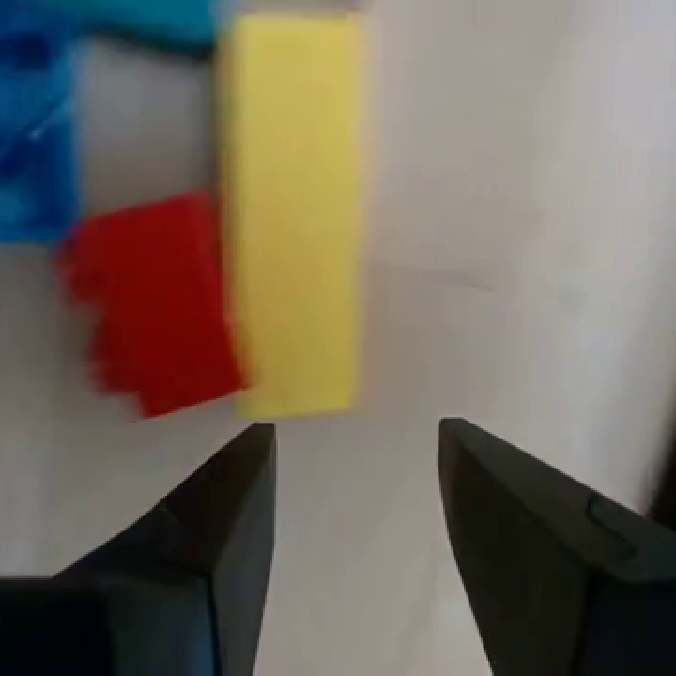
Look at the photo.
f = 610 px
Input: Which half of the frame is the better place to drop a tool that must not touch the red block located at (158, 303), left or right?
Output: right
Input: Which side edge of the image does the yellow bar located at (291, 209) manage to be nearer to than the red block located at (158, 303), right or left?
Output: right
